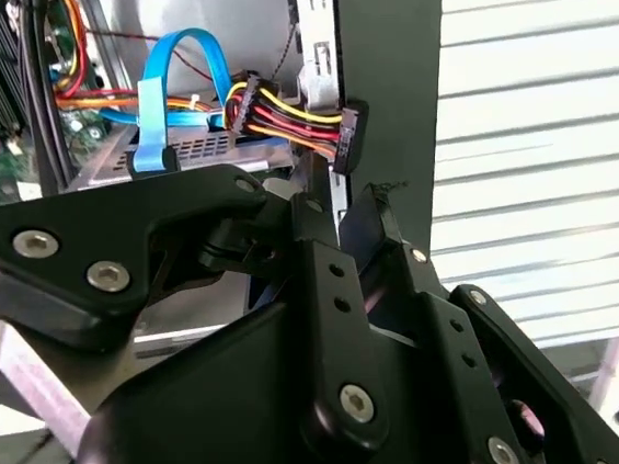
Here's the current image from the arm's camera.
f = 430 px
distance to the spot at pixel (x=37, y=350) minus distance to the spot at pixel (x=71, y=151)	-24.1 cm.
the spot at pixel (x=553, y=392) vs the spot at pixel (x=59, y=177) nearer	The spot at pixel (x=553, y=392).
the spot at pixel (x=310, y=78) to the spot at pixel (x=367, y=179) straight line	4.7 cm.
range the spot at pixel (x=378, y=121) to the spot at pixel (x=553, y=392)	10.8 cm.
